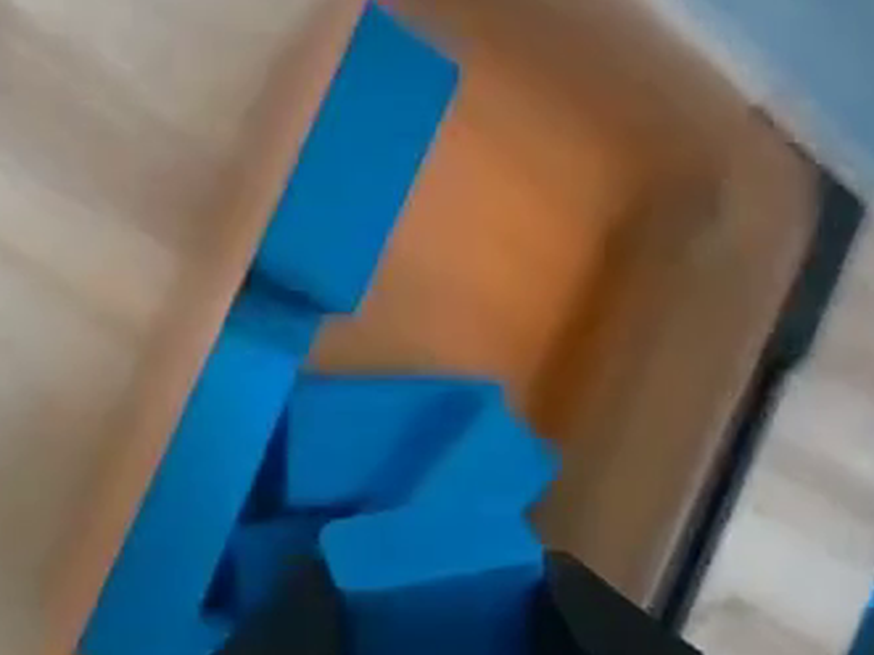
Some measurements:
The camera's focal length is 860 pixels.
Is the blue block located at (x=394, y=80)'s width under 10 millimetres? Reply YES or NO.
=> NO
what length is the blue block located at (x=394, y=80)
=> 61 millimetres
